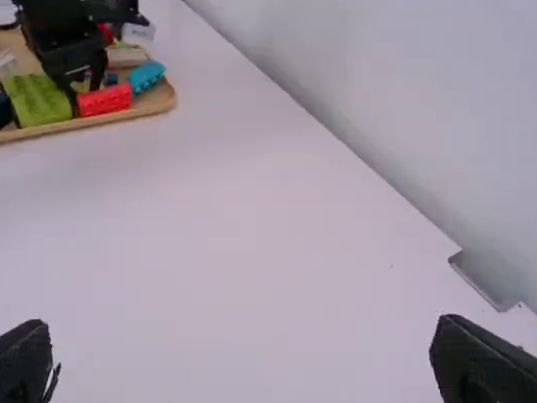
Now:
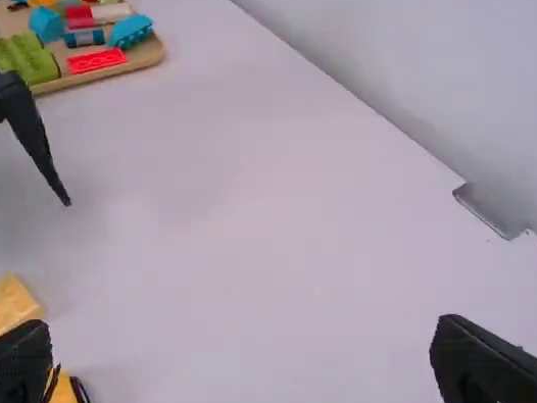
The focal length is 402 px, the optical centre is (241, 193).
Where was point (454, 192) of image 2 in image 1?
[450, 259]
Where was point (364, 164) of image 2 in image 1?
[364, 225]
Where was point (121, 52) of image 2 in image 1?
[134, 97]
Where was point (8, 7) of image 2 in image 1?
[28, 46]
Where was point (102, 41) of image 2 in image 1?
[116, 85]
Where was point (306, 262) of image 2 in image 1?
[304, 323]
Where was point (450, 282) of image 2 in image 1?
hidden
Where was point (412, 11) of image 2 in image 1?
[415, 83]
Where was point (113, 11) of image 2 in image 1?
[128, 56]
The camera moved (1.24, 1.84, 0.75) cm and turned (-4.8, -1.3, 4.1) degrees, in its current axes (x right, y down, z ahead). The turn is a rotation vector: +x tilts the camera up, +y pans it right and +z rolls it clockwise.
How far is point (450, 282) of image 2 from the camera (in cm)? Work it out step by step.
Same point in image 1: hidden, so can't triangulate
Depth ≈ 32.3 cm
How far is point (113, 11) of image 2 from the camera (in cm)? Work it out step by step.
Same point in image 1: (128, 56)
Lens distortion: small
Without the rotation = (128, 56) rotated by (4.8, 1.3, -4.1) degrees = (123, 27)
Shift in y = 27 - 11 = 16 px
Pixels from centre = 27 - 193 = -166 px
Depth = (focal length × move down - pixels from centre × move ahead) / shift = (402 × 1.84 - (-166) × 0.75) / 16 = (739.68 - (-124.5)) / 16 = 864.18 / 16 = 54.0 cm
